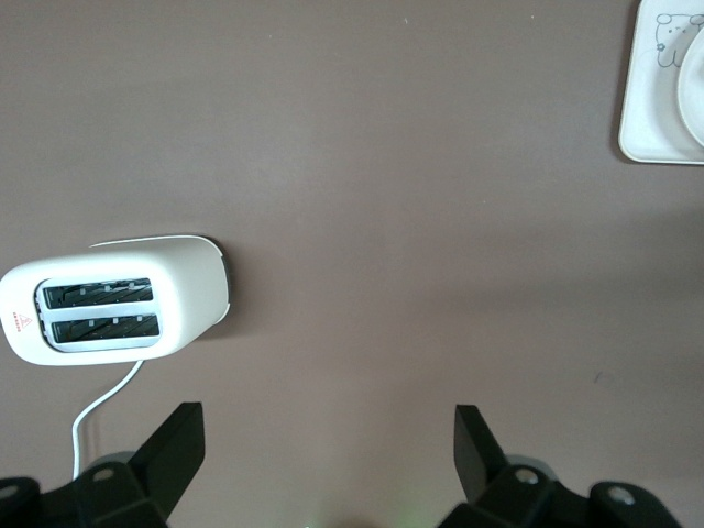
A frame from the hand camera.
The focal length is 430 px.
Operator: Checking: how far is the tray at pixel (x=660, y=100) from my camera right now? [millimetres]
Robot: around 552 mm
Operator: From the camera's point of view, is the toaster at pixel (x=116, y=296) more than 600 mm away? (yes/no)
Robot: no
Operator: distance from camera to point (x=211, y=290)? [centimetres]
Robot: around 55.8 cm
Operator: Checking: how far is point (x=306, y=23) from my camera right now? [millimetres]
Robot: around 559 mm
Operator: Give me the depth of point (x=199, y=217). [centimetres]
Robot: around 61.3 cm
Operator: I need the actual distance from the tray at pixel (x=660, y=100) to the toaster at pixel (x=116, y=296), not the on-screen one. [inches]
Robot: around 29.1 in
